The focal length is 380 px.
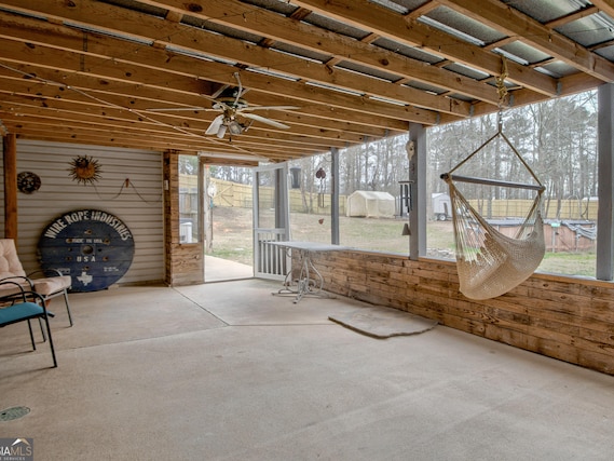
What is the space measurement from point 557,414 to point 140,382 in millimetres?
2745

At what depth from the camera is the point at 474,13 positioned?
2003mm

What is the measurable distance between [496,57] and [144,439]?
3.36 meters

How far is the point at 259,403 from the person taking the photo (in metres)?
2.41

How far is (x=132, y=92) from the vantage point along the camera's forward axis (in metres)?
3.38

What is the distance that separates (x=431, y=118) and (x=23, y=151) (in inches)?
223

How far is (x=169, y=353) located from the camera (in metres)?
3.29

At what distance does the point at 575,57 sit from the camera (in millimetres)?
2561

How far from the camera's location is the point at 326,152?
6.11 m

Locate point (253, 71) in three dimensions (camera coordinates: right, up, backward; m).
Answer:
(-0.45, 1.31, -3.12)

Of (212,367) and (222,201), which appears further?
(222,201)

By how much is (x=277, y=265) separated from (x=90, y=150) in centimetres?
357

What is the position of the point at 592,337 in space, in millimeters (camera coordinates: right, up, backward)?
(2221, -829, -2915)

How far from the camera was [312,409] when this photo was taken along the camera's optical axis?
7.64 feet

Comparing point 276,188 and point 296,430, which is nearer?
point 296,430

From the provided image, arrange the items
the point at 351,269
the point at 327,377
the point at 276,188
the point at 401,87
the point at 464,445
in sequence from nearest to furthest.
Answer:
the point at 464,445 < the point at 327,377 < the point at 401,87 < the point at 351,269 < the point at 276,188

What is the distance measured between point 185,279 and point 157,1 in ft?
16.8

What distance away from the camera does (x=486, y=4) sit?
6.72 feet

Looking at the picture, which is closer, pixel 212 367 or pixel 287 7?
pixel 287 7

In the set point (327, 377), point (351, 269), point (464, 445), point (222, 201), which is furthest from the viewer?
point (222, 201)

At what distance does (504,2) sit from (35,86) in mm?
3700

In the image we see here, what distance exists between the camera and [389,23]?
2205 millimetres

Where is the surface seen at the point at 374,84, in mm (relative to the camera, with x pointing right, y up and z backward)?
(592, 1268, -3281)
